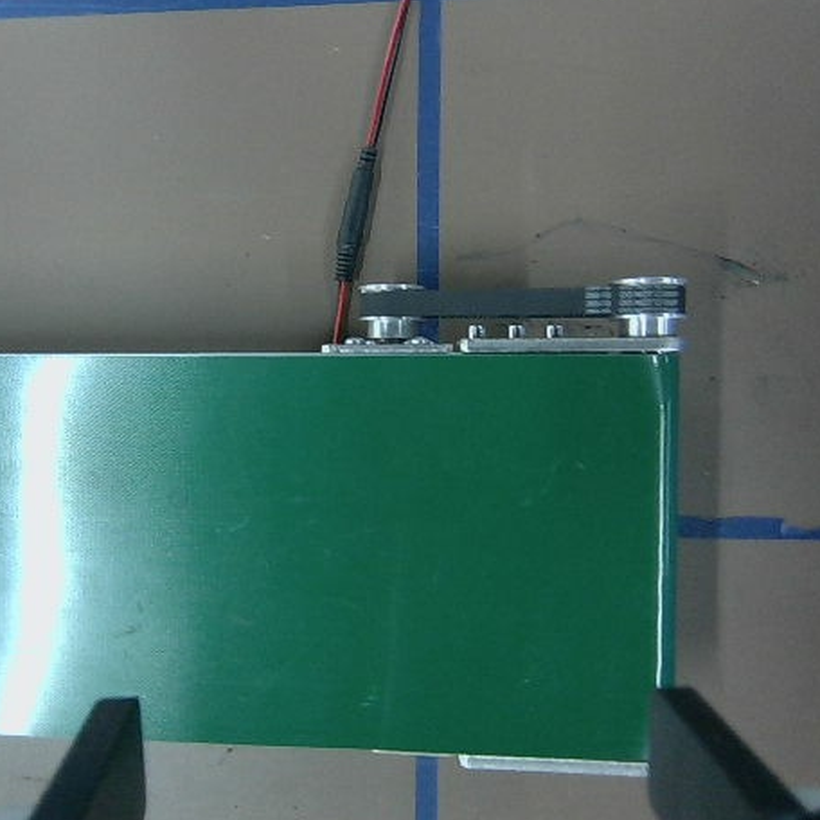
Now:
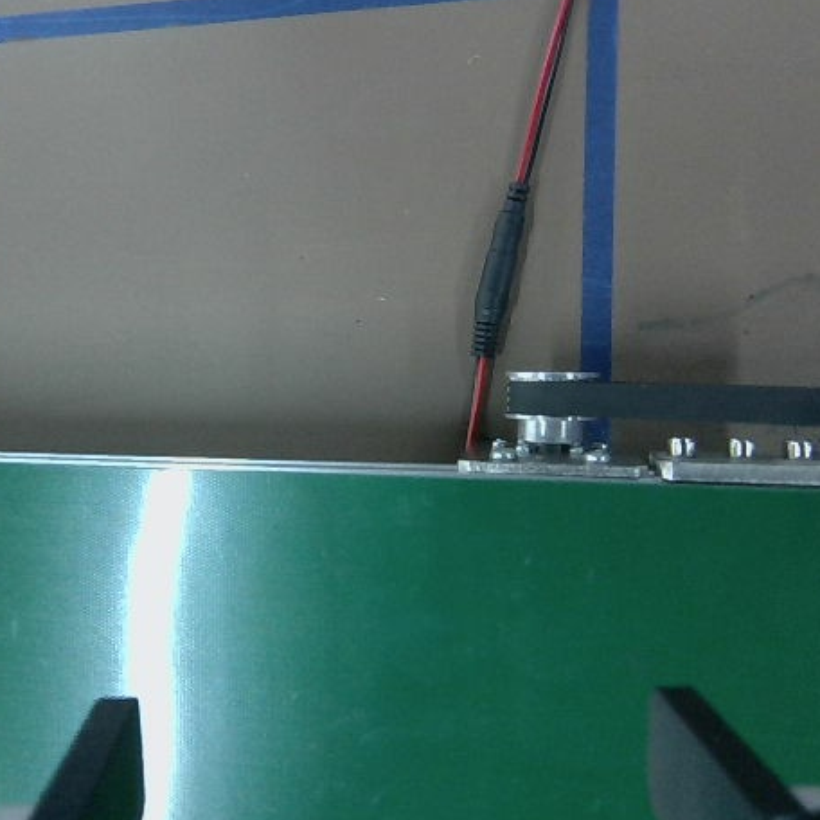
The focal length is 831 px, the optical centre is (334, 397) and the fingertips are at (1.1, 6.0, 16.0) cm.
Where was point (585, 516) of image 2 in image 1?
[409, 381]
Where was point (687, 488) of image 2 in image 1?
[477, 357]
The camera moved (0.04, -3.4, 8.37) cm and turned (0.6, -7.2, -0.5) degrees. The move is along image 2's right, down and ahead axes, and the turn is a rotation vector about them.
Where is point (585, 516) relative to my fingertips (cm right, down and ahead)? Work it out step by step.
In image 1: (409, 381)
Lens distortion: small
Without the rotation = (409, 381) rotated by (-0.6, 7.2, 0.5) degrees = (516, 391)
Parallax in y = 391 − 516 = -125 px
Pixels from centre = 391 − 397 = -6 px
Depth = (focal length × move down − pixels from centre × move ahead) ÷ parallax = (831 × (-3.4) − (-6) × 8.37) ÷ (-125) = (-2825.4 − (-50.22)) ÷ (-125) = -2775.18 ÷ (-125) = 22.2 cm
Right of the camera = (x − centre x) × depth ÷ focal length = (585 − 334) × 22.2 ÷ 831 = 6.7 cm
Down from the camera = (y − centre y) × depth ÷ focal length = (516 − 397) × 22.2 ÷ 831 = 3.2 cm
Offset = (right, down, depth) − fingertips = (6.7, 3.2, 22.2) − (1.1, 6.0, 16.0) = (5.6, -2.8, 6.2) cm
If I closed now, would that point be between the fingertips? no
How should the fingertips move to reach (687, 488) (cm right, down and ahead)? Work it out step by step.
In image 1: (477, 357)
Lens distortion: small
Without the rotation = (477, 357) rotated by (-0.6, 7.2, 0.5) degrees = (588, 366)
Parallax in y = 366 − 488 = -122 px
Pixels from centre = 366 − 397 = -31 px
Depth = (focal length × move down − pixels from centre × move ahead) ÷ parallax = (831 × (-3.4) − (-31) × 8.37) ÷ (-122) = (-2825.4 − (-259.47)) ÷ (-122) = -2565.93 ÷ (-122) = 21.0 cm
Right of the camera = (x − centre x) × depth ÷ focal length = (687 − 334) × 21.0 ÷ 831 = 8.9 cm
Down from the camera = (y − centre y) × depth ÷ focal length = (488 − 397) × 21.0 ÷ 831 = 2.3 cm
Offset = (right, down, depth) − fingertips = (8.9, 2.3, 21.0) − (1.1, 6.0, 16.0) = (7.8, -3.7, 5.0) cm
If I closed now, would that point be between the fingertips? no
